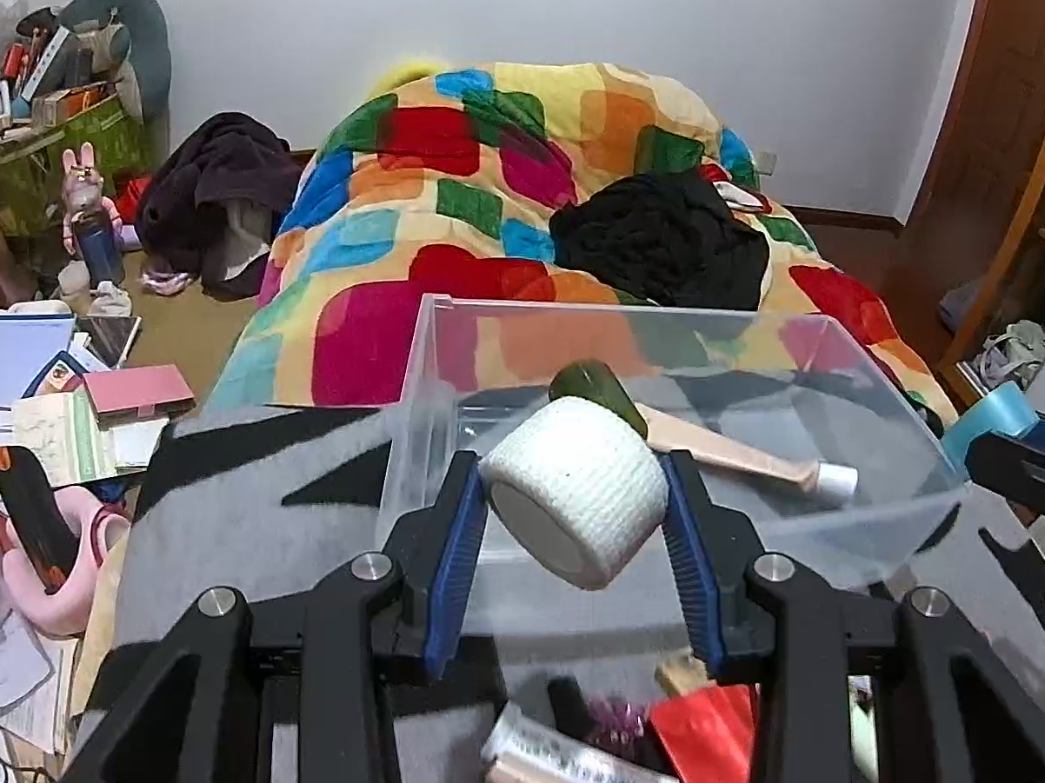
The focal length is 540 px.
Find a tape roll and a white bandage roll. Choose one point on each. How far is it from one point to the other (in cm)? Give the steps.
Tape roll: pixel (997, 414), depth ~ 13.8 cm
White bandage roll: pixel (575, 497), depth ~ 9.3 cm
Offset in the image plane ~ 14.3 cm
Depth offset = 13.8 - 9.3 = 4.5 cm
Total distance = sqrt(offset in the image plane**2 + depth offset**2) = sqrt(14.3**2 + 4.5**2) = 15.0 cm
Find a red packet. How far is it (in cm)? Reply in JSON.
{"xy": [706, 736], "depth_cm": 15.2}
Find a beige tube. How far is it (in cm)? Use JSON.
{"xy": [736, 454], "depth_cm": 29.5}
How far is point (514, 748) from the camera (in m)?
0.147
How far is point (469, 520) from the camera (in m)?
0.095
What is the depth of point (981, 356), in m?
1.284
